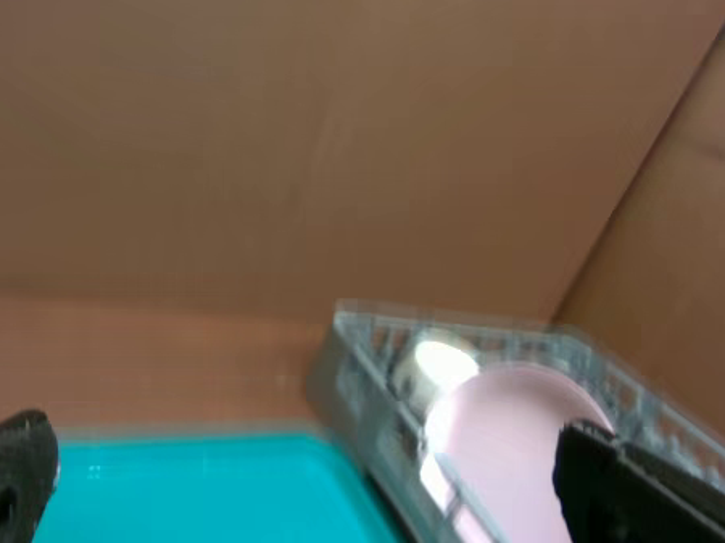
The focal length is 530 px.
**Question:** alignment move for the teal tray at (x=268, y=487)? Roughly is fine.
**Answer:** 1 in left, 13 in down

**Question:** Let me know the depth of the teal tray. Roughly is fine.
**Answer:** 19 in

